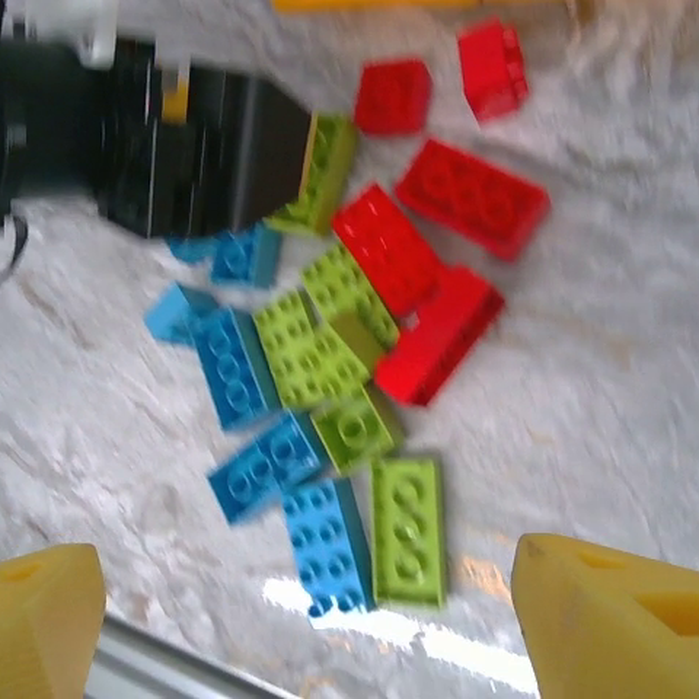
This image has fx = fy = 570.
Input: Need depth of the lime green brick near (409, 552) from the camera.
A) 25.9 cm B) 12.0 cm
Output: A)
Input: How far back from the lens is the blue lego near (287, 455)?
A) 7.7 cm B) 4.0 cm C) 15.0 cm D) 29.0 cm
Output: D)
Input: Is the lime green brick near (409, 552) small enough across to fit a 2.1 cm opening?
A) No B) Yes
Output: A)
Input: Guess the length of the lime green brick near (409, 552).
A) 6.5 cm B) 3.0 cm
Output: A)
